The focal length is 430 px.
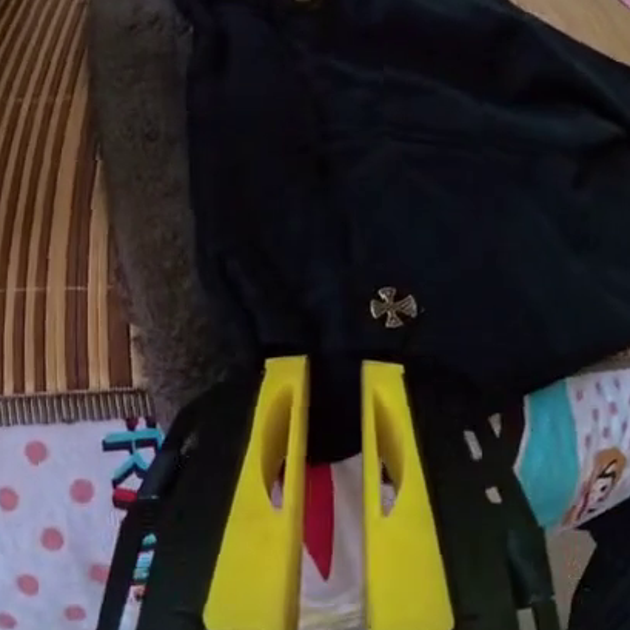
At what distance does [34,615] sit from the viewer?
0.135m

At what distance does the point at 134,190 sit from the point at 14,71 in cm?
12.0

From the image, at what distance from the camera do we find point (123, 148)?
20.1cm

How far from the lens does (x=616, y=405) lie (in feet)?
0.981

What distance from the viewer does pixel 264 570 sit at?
6.5 cm

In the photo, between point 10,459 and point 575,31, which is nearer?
point 10,459

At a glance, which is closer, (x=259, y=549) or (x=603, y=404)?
(x=259, y=549)

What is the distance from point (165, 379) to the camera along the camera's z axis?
174mm

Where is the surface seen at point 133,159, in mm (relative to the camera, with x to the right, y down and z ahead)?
(-89, -78, 200)

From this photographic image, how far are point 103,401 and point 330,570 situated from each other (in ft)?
0.439

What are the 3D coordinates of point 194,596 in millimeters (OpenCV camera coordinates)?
(-20, 45, 60)

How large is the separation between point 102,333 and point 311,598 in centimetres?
16.1

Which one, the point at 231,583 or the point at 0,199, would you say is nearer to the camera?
the point at 231,583

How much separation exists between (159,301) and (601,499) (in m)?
0.364

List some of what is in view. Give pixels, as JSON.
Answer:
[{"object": "black long sleeve", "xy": [458, 157]}]

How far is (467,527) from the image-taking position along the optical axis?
2.81 inches

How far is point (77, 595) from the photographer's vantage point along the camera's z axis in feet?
0.473

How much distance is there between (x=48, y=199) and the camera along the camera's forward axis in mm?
185
